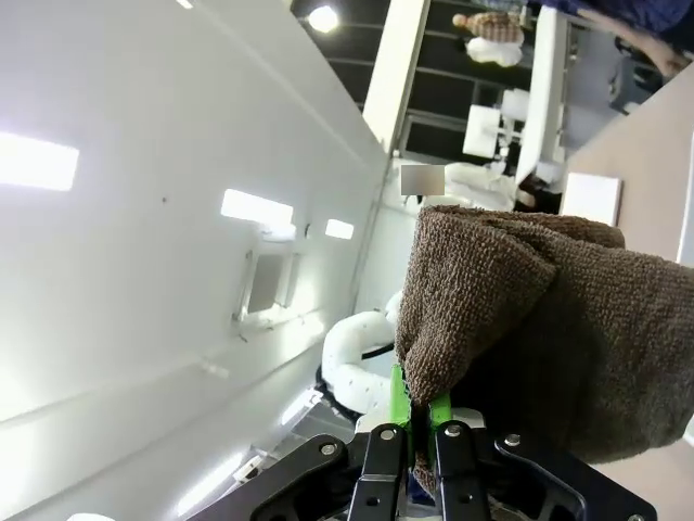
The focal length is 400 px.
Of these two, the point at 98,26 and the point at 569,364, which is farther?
the point at 98,26

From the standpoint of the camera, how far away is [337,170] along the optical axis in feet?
14.10

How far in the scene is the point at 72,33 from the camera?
3.745ft

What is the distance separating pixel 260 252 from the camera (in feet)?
10.26

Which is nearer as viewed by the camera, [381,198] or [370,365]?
[370,365]

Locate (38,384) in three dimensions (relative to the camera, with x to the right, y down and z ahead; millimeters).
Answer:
(-1371, 510, 1371)

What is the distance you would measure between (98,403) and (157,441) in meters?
0.67

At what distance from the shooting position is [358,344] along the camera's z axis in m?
1.09

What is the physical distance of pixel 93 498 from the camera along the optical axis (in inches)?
67.21

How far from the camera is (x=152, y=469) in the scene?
2.23 m

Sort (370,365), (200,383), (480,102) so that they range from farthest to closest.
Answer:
(480,102) → (200,383) → (370,365)

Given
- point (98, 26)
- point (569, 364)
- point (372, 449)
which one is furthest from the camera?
point (98, 26)

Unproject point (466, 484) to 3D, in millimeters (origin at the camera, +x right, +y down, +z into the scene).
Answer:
(28, 48, 78)

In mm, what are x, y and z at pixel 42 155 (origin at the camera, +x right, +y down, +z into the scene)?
(-1198, -467, 1223)

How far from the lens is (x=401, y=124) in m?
5.95

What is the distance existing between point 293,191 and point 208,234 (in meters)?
1.17

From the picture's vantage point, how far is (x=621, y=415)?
112 mm

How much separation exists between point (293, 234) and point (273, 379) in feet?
4.81

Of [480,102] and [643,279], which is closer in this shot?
[643,279]

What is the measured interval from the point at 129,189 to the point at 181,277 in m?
0.70

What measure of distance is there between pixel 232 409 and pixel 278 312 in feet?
3.29

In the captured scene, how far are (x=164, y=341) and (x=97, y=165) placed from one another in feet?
3.77

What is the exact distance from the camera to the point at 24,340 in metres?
1.29
